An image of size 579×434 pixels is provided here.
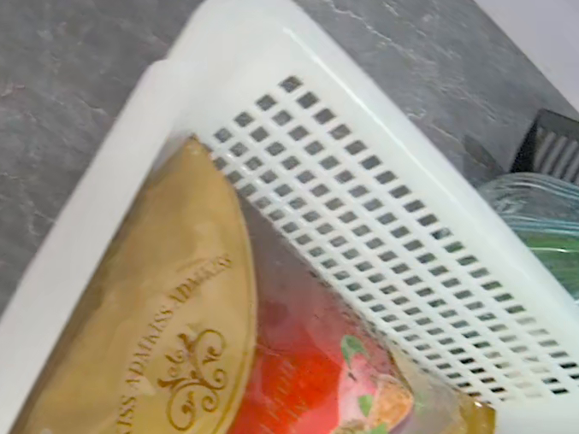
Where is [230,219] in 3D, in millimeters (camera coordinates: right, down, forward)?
(-28, 1, 267)

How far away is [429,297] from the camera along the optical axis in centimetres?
35.4

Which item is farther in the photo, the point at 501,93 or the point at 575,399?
the point at 501,93

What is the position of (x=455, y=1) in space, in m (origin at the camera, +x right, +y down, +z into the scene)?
(0.119, -0.158, 0.538)

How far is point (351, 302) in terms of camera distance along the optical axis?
14.32 inches

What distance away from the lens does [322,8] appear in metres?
0.430

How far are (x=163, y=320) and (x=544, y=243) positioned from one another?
265mm

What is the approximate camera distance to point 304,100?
276mm

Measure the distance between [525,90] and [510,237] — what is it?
0.289 meters

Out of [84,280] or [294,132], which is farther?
[294,132]

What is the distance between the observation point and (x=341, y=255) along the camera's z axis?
13.35 inches

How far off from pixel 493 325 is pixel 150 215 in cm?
20.7

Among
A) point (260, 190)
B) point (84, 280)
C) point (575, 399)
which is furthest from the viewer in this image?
point (575, 399)

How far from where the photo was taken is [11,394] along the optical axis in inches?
5.73

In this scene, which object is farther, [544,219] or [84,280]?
[544,219]

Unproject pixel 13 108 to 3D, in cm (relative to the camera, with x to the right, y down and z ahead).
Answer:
(-13.4, -5.1, 26.3)

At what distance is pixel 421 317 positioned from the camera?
36.7cm

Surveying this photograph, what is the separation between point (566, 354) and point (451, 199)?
4.91 inches

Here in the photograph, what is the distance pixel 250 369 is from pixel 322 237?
10.1 cm

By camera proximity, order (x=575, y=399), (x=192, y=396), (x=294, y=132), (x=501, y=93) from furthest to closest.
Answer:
1. (x=501, y=93)
2. (x=575, y=399)
3. (x=294, y=132)
4. (x=192, y=396)

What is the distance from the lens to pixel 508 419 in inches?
16.34

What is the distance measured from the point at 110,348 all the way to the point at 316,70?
138mm

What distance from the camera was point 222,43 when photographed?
0.751 feet
